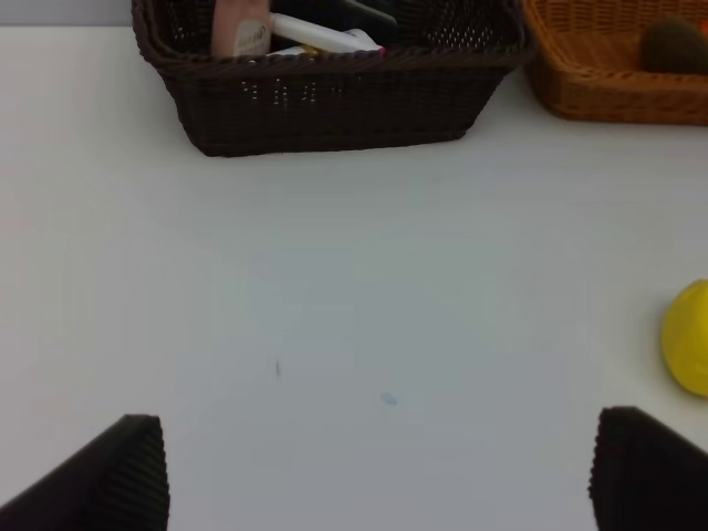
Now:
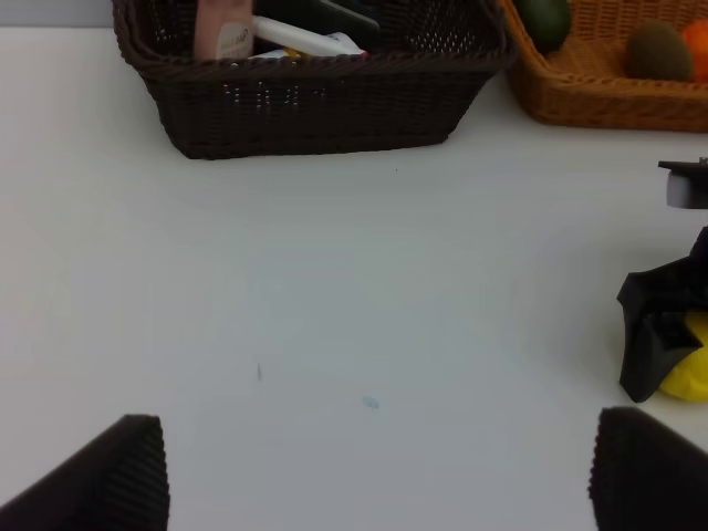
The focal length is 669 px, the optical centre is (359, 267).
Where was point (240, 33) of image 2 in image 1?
[257, 31]
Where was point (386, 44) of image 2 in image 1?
[403, 40]
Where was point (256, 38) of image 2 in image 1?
[273, 35]
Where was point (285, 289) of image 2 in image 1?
[303, 286]
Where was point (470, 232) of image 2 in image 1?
[488, 229]
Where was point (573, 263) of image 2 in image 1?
[593, 260]
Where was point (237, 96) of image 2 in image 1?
[255, 93]
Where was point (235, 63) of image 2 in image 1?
[252, 60]
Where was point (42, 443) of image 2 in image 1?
[64, 438]
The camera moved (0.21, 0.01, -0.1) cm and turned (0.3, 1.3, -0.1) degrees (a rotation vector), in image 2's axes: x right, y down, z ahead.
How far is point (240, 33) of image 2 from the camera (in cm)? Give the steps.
Same point in image 1: (257, 31)
Lens distortion: small
With the camera's turn undone = (257, 31) rotated by (-0.3, -1.3, 0.1) degrees = (242, 34)
Disparity in x = 242 - 240 = 2 px, too small to triangulate
Estimated depth ~ 53.0 cm
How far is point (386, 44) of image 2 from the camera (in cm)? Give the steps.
Same point in image 1: (403, 40)
Lens distortion: small
With the camera's turn undone = (403, 40) rotated by (-0.3, -1.3, 0.1) degrees = (388, 44)
Disparity in x = 388 - 386 = 2 px, too small to triangulate
Estimated depth ~ 65.2 cm
